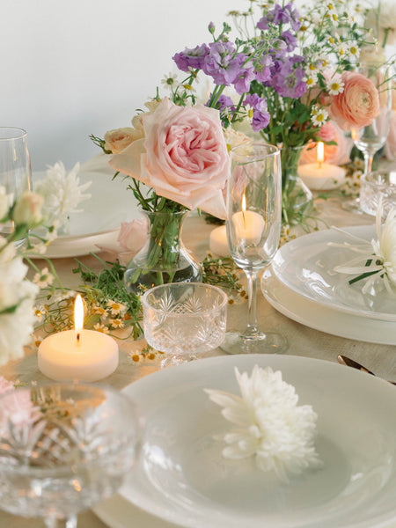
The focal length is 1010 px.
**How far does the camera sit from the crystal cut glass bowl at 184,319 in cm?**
~95.6 centimetres

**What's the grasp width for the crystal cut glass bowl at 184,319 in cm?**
~8.1 centimetres

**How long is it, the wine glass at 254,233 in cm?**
~20.6 centimetres

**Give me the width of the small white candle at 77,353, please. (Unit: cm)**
~7.6 centimetres

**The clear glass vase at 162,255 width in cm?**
~7.0 centimetres

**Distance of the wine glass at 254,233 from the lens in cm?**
~100.6 centimetres

